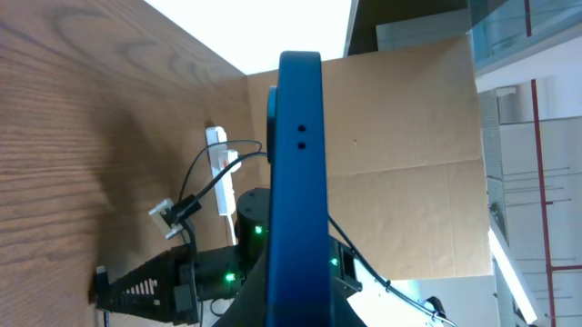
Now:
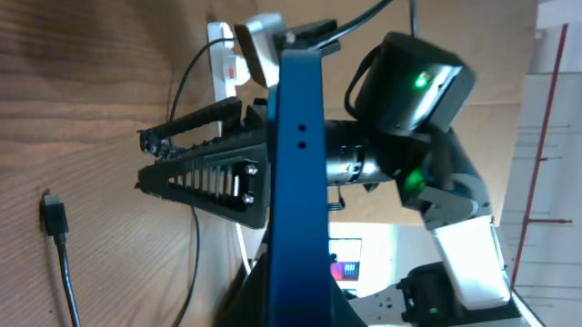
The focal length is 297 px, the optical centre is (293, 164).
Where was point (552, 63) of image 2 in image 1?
[531, 112]
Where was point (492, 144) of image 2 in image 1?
[466, 197]
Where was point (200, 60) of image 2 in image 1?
[200, 158]
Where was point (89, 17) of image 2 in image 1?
[125, 149]
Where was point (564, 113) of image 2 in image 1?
[556, 156]
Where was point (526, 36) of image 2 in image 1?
[471, 105]
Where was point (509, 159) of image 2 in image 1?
[485, 209]
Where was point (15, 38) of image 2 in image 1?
[88, 173]
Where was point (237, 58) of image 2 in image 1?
[229, 152]
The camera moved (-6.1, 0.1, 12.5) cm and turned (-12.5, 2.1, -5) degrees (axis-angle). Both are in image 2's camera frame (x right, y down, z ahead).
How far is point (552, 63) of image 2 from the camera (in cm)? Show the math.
Match in image 1: (531, 112)
Lens distortion: small
Corrected for the turn = (531, 112) rotated by (12.5, -2.1, 5) degrees = (533, 66)
Shift in x = 533 - 552 = -19 px
Pixels from centre = 533 - 293 = 240 px
Depth = (focal length · move right - pixels from centre · move ahead) / shift = (297 · (-6.1) - 240 · 12.5) / (-19) = (-1811.7 - 3000) / (-19) = -4811.7 / (-19) = 253.2 cm
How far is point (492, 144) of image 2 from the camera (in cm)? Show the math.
Match in image 1: (466, 197)
Lens distortion: small
Corrected for the turn = (466, 197) rotated by (12.5, -2.1, 5) degrees = (450, 146)
Shift in x = 450 - 492 = -42 px
Pixels from centre = 450 - 293 = 157 px
Depth = (focal length · move right - pixels from centre · move ahead) / shift = (297 · (-6.1) - 157 · 12.5) / (-42) = (-1811.7 - 1962.5) / (-42) = -3774.2 / (-42) = 89.9 cm
